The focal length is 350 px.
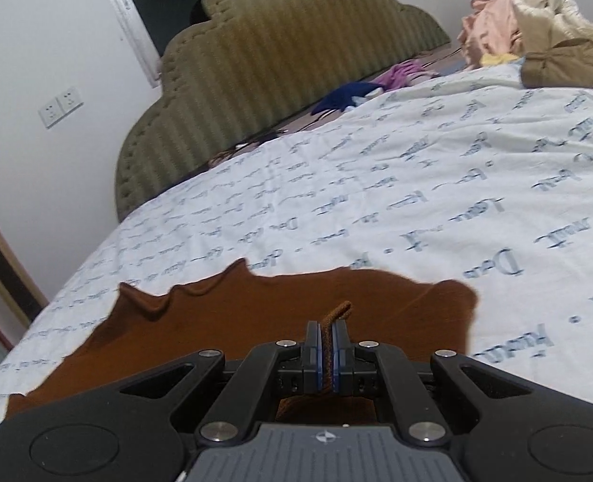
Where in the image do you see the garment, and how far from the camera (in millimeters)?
(234, 312), 296 millimeters

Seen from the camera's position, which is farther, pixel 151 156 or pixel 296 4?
pixel 296 4

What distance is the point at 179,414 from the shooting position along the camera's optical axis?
6.3 centimetres

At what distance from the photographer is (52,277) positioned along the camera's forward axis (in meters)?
1.146

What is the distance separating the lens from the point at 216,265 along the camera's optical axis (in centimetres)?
40.2

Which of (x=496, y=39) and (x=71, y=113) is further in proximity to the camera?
(x=71, y=113)

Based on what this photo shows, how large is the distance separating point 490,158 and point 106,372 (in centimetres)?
43.5

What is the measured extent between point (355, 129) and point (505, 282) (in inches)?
18.33

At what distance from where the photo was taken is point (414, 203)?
12.38 inches

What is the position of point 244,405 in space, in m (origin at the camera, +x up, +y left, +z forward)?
(-0.033, 0.011, 0.065)

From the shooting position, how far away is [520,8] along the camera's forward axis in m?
0.578

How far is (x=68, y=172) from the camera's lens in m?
1.126

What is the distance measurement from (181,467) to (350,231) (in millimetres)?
297

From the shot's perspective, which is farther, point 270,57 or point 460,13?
point 460,13

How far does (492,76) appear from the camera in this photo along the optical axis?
48.8 centimetres

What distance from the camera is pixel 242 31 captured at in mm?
1299

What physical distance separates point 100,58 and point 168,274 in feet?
3.878

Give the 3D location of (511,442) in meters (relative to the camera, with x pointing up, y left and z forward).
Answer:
(-0.035, -0.037, 0.046)
